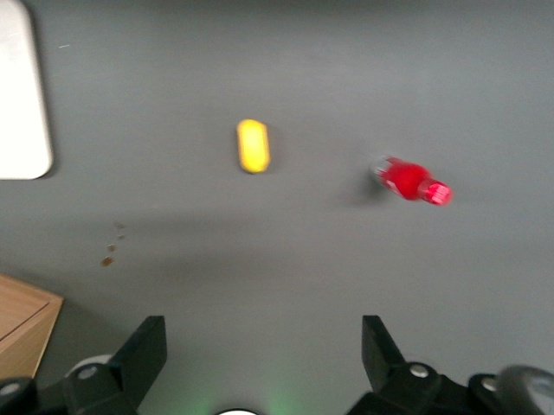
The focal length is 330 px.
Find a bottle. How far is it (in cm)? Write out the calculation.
Location: (410, 181)
Edges: (406, 199), (417, 164)
Size in the image = sqrt((417 - 406)^2 + (199 - 164)^2) = 37 px
Physical size ≈ 4.9 cm
Depth = focal length * physical size / size in the image = 330 * 4.9 / 37 = 43.7 cm
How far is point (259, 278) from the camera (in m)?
0.60
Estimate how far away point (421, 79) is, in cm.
53.2
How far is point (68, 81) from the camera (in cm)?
50.3
